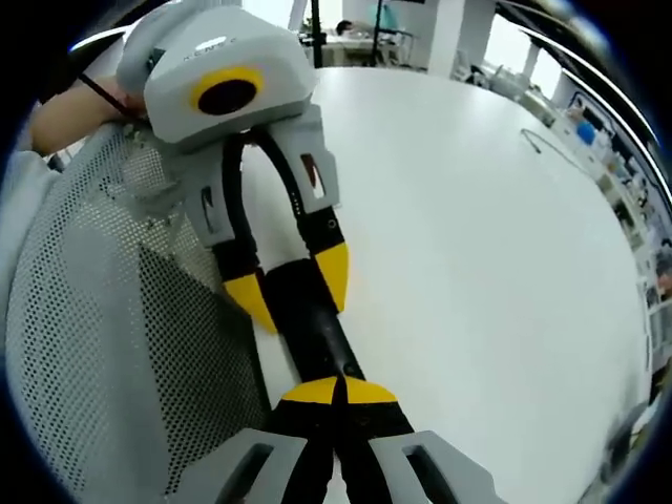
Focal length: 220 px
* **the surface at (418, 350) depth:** 0.14 meters.
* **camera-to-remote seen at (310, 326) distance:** 0.13 meters.
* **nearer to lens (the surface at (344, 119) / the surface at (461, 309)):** The surface at (461, 309).
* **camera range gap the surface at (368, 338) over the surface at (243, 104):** 0.09 meters.
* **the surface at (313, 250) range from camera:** 0.12 meters.
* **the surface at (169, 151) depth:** 0.07 meters.
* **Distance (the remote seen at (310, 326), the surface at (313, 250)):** 0.05 meters.
